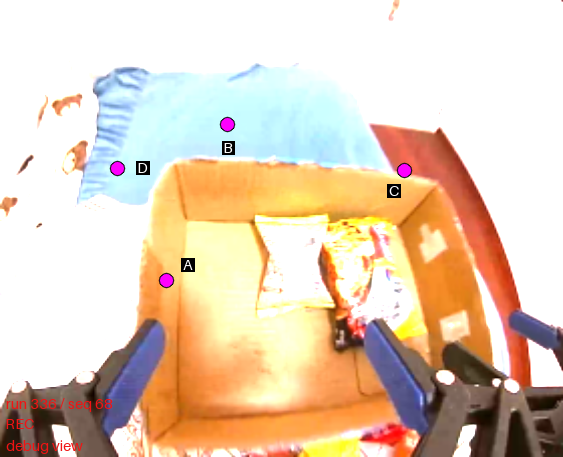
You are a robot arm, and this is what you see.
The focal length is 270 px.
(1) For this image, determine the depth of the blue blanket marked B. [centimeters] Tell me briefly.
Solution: Depth: 111 centimeters.
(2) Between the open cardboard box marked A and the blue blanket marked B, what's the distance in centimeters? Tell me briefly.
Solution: The distance is about 102 centimeters.
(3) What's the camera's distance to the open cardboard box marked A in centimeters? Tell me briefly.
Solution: It's roughly 24 centimeters from the lens.
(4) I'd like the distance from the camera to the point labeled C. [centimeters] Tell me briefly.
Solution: Roughly 148 centimeters.
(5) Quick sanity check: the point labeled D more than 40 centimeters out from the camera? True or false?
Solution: True.
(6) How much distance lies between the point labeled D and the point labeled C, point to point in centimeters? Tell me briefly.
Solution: Around 152 centimeters.
